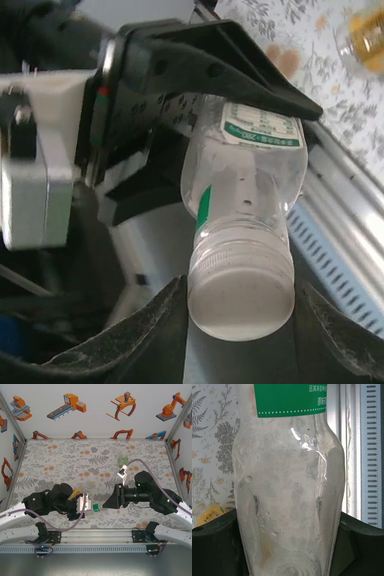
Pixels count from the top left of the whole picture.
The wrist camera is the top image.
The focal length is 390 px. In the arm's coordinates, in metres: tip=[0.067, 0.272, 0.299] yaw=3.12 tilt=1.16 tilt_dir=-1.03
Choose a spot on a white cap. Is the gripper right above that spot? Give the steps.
White cap: at (240, 296)
Going straight down, the gripper lands at: (242, 285)
Offset right in the picture ~ 0.010 m
Offset up in the picture ~ -0.002 m
Picture right, in the arm's axes = (cos(yaw), sin(yaw)) = (cos(3.12), sin(3.12)) = (-1.000, 0.022)
Picture up, in the arm's axes = (-sin(yaw), cos(yaw)) = (-0.022, -1.000)
Move = offset right * picture right + offset up * picture up = 0.010 * (-1.000, 0.022) + (-0.002) * (-0.022, -1.000) = (-0.010, 0.002) m
New position = tip + move = (0.067, 0.272) + (-0.010, 0.002) = (0.057, 0.274) m
Length of the move = sqrt((-0.010)**2 + 0.002**2) = 0.010 m
Lined up (within 0.02 m)? 0.010 < 0.02, so yes
